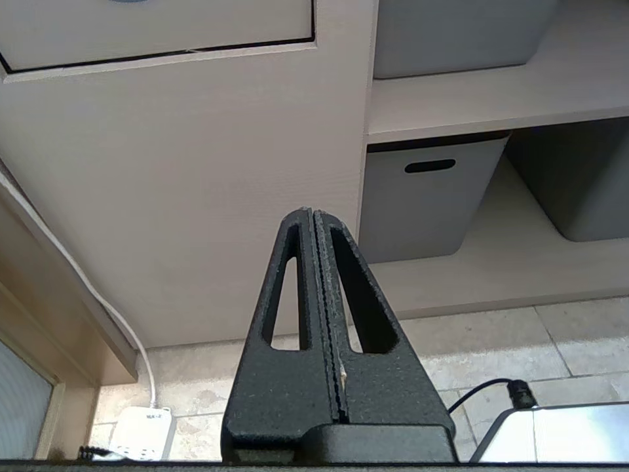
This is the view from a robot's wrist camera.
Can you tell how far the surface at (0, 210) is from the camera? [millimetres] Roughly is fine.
446
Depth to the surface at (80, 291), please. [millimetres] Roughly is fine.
579
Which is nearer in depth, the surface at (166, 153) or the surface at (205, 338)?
surface at (166, 153)
